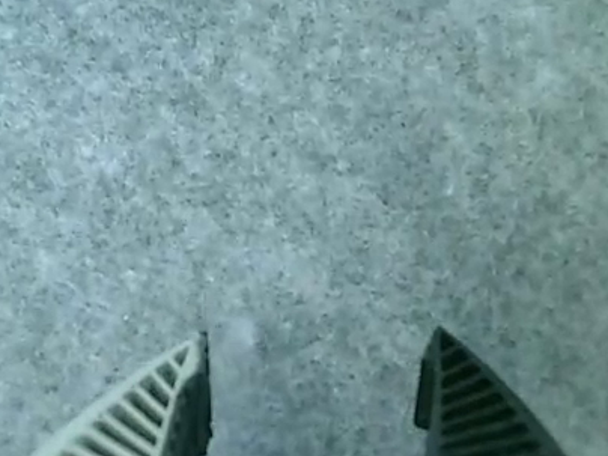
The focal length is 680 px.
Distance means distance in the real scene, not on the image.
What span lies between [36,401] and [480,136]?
13.1cm

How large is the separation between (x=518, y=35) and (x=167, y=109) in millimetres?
94

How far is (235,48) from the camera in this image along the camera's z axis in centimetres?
17.9

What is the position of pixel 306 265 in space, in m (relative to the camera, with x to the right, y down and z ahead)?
(0.001, 0.010, 0.173)

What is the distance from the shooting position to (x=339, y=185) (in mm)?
177

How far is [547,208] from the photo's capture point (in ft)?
0.590

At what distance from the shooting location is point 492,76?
18.3 centimetres

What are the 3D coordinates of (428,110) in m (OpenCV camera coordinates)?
(0.032, -0.030, 0.181)

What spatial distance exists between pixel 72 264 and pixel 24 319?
0.018m

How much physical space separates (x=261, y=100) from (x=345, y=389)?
7.7 cm

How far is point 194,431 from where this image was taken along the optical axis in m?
0.118

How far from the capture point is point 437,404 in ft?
0.374

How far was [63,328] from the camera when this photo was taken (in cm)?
16.7

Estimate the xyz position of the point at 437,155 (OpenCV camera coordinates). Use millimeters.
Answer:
(35, -19, 179)

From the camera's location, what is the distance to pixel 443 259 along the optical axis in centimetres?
17.6

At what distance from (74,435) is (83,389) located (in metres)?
0.069

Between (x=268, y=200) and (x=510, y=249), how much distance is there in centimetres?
6.4

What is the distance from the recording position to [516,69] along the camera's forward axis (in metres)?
0.184
